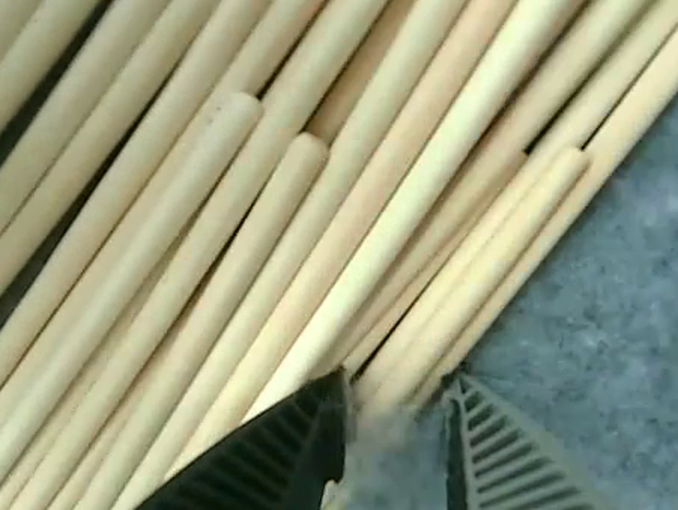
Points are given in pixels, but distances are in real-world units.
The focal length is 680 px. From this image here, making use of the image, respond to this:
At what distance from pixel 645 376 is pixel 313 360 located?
5.8 cm

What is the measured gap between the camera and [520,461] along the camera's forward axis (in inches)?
3.97

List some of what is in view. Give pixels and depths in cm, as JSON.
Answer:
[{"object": "loose chopsticks", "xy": [387, 179], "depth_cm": 10.6}]

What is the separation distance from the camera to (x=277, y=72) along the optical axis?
107 mm

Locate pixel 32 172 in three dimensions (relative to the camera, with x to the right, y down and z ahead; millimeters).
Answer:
(-49, -13, 112)

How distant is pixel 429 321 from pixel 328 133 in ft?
0.117

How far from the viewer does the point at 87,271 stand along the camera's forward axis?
11.8 cm

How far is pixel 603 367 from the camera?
0.117 meters

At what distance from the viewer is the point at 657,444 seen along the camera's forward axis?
12.1cm

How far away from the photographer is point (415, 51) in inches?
3.90

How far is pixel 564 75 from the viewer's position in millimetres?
98

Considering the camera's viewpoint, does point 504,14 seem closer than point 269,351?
Yes

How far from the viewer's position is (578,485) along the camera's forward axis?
0.311 ft

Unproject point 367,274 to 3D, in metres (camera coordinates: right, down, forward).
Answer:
(0.005, 0.003, 0.111)

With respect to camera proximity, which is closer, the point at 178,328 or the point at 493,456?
the point at 493,456

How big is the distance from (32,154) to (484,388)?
0.083 meters

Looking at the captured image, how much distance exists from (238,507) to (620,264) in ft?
0.231
